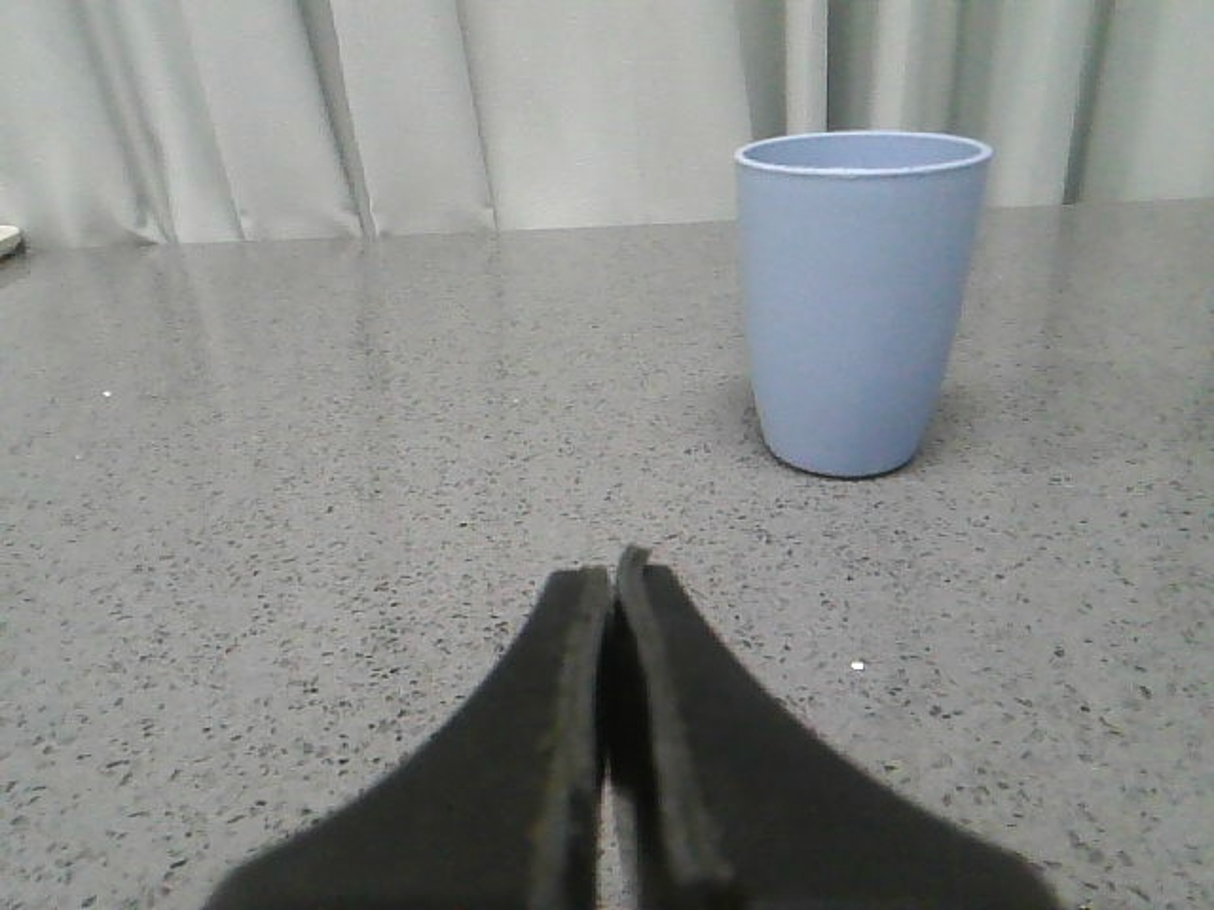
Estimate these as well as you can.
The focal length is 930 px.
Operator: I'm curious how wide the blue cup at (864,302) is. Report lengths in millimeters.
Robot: 67
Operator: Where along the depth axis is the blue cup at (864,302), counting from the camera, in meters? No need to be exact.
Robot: 0.28
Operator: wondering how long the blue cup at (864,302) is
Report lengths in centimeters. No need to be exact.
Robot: 12
